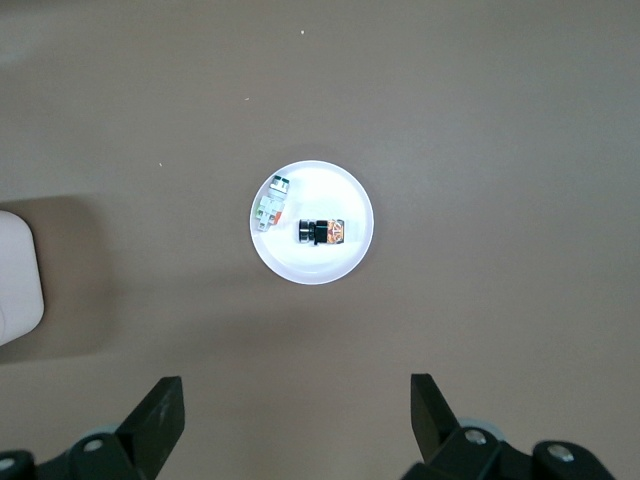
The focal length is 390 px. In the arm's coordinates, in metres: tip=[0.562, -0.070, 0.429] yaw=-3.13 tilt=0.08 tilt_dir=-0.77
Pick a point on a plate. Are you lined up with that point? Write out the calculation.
Plate: at (325, 192)
Where the gripper would land: (329, 264)
Error right in the image ≈ -0.005 m
Error up in the image ≈ 0.109 m
Image right, in the arm's axes = (cos(yaw), sin(yaw)) = (cos(-3.13), sin(-3.13)) = (-1.000, -0.012)
Image up, in the arm's axes = (-sin(yaw), cos(yaw)) = (0.012, -1.000)
Move = error right · image right + error up · image up = -0.005 · (-1.000, -0.012) + 0.109 · (0.012, -1.000) = (0.006, -0.109) m
Target = tip + move = (0.562, -0.070) + (0.006, -0.109) = (0.568, -0.179) m
Distance to move = √(0.006² + (-0.109)²) = 0.109 m
Lined up (within 0.02 m)? 0.109 ≥ 0.02, so no
